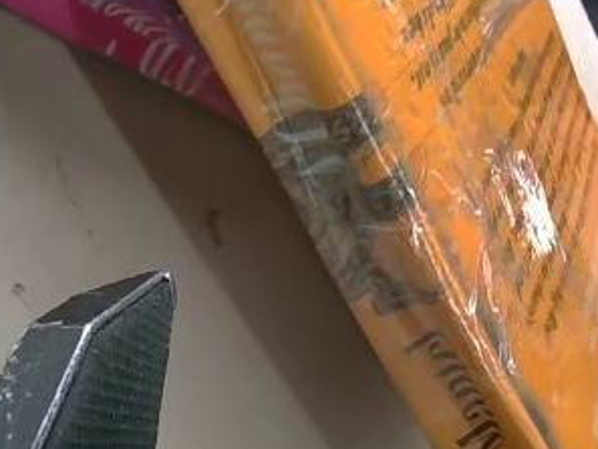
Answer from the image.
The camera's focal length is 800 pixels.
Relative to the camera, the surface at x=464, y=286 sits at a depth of 149 millimeters.
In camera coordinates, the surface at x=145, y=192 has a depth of 160 millimeters.
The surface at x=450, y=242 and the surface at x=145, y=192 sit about 61 millimeters from each other.
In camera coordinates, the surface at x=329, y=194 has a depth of 142 millimeters.
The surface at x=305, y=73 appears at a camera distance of 133 millimeters.
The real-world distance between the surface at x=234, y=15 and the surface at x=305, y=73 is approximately 15 millimeters.
